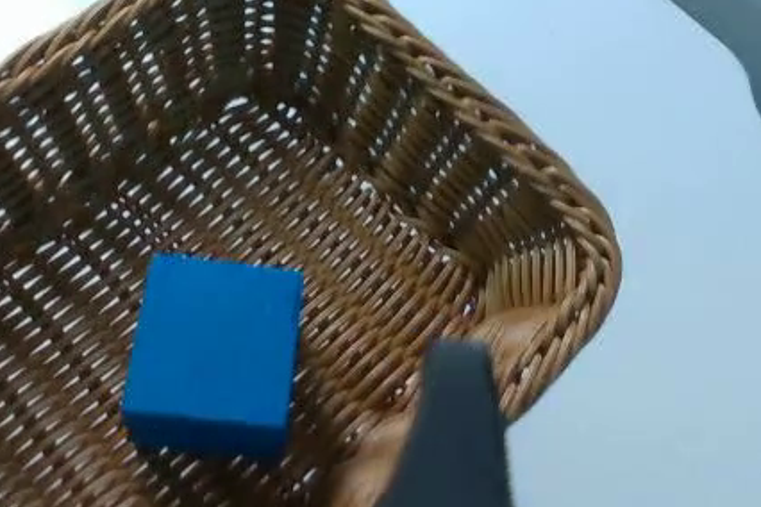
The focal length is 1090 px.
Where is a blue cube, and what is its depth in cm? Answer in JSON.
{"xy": [208, 388], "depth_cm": 33.2}
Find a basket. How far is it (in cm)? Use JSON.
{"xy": [243, 106], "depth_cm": 55.5}
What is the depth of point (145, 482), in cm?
45.3
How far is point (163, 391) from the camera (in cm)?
32.9
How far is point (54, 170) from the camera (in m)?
0.474
